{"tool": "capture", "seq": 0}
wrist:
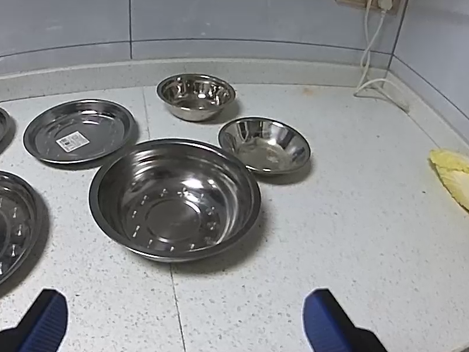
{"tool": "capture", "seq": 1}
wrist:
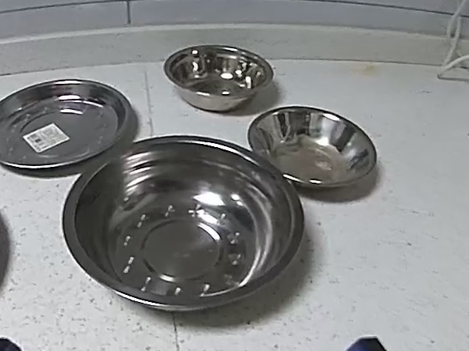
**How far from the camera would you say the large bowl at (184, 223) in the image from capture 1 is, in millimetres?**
Roughly 428 millimetres.

